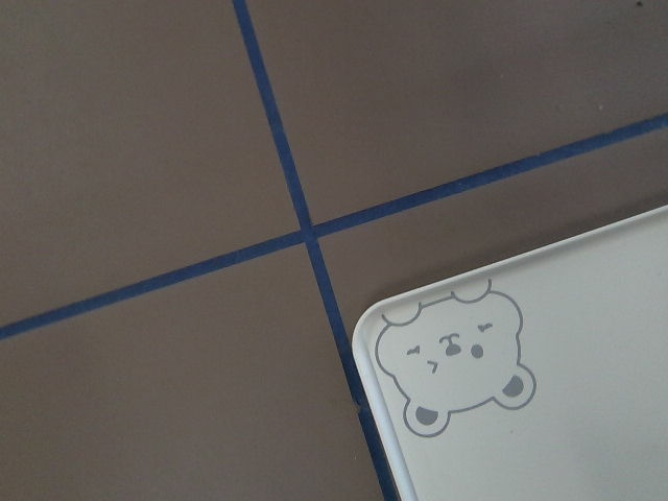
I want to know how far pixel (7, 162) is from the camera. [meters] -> approx. 0.380 m
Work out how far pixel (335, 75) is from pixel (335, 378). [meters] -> approx. 0.230 m
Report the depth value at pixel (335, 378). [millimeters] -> approx. 371 mm
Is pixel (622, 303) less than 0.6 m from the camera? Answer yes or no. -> yes
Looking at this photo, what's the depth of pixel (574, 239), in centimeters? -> approx. 35.0 cm
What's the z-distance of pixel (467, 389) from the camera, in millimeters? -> approx. 365 mm
